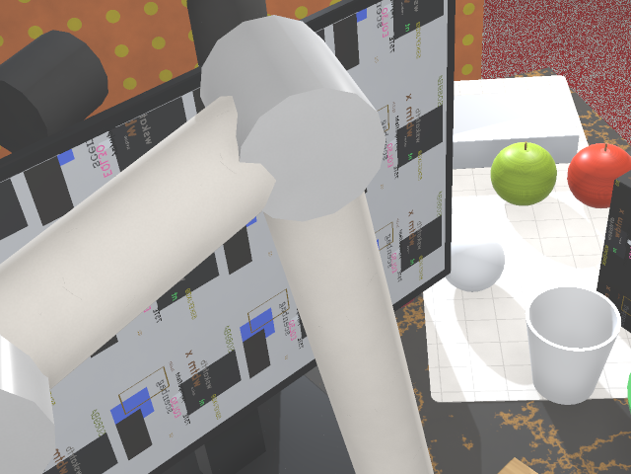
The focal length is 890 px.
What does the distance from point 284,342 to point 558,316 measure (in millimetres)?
273

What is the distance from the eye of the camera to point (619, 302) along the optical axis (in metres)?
0.870

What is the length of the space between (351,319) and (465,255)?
48.6 cm

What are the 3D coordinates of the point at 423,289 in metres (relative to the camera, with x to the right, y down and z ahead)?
(0.100, 0.049, 0.825)

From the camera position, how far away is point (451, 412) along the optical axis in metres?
0.824

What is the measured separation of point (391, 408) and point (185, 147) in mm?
211

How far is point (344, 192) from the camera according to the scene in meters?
0.368

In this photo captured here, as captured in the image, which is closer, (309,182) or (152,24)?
(309,182)

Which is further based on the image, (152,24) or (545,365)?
(152,24)

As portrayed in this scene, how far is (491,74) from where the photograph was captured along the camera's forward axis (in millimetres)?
2731

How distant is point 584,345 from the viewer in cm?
83.7

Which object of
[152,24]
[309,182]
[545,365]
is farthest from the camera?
[152,24]

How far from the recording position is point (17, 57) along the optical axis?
2.662 ft

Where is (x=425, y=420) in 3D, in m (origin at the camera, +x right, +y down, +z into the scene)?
(0.101, 0.168, 0.820)

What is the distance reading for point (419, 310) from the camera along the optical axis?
92.7cm

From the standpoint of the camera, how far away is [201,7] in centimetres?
97.1

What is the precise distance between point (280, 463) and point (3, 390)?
1.730ft
